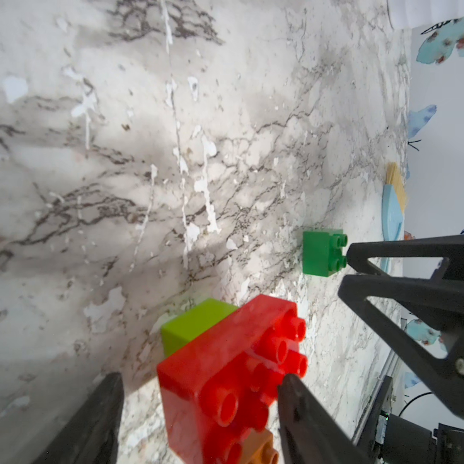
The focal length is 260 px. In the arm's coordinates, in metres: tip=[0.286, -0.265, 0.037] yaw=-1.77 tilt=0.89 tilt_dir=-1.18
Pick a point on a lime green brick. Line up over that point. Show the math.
Lime green brick: pixel (180, 331)
Spot straight below the gripper: (198, 383)
Offset right in the picture: about 0.002 m
Offset up in the picture: about 0.015 m
Picture right, in the arm's axes = (cos(yaw), sin(yaw)) = (cos(-1.77), sin(-1.77)) = (-0.198, -0.980)
Picture up, in the arm's axes = (-sin(yaw), cos(yaw)) = (0.980, -0.198)
Move = offset right * picture right + offset up * picture up = 0.002 * (-0.198, -0.980) + 0.015 * (0.980, -0.198) = (0.014, -0.005) m
Goal = tip + move = (0.286, -0.265) + (0.014, -0.005) = (0.300, -0.270) m
Length of the move = sqrt(0.014^2 + (-0.005)^2) = 0.015 m
Lined up already (within 0.02 m)? 0.015 < 0.02, so yes
